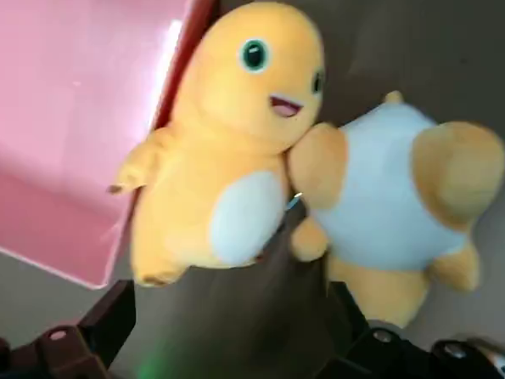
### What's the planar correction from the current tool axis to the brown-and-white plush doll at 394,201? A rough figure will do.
Go 115 mm right and 22 mm up.

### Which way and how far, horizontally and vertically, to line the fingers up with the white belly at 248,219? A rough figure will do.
4 mm right and 6 mm up, roughly.

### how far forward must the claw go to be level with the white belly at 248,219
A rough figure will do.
Estimated 106 mm.

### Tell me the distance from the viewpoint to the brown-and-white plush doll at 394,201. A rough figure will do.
Approximately 247 mm.

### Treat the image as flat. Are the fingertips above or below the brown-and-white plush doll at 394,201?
The fingertips appear below the brown-and-white plush doll at 394,201 in the image.

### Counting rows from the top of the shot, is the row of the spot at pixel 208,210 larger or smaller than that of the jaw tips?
The row number is smaller for the spot at pixel 208,210.

